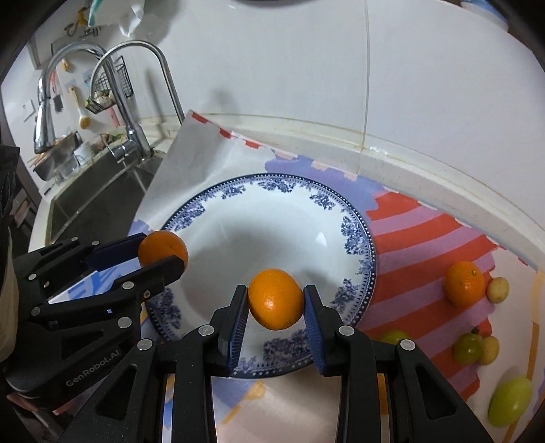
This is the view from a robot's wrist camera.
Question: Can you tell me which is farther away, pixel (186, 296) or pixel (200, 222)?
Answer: pixel (200, 222)

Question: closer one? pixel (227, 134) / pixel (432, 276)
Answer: pixel (432, 276)

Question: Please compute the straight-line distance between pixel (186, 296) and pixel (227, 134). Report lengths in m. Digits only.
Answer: 0.24

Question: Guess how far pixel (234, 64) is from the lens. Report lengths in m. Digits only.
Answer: 0.23

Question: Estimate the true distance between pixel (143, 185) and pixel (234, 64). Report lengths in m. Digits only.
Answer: 0.29

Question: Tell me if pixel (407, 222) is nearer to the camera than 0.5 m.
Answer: yes

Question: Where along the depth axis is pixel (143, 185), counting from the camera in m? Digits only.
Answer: 0.36

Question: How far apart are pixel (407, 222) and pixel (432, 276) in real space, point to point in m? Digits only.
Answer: 0.07

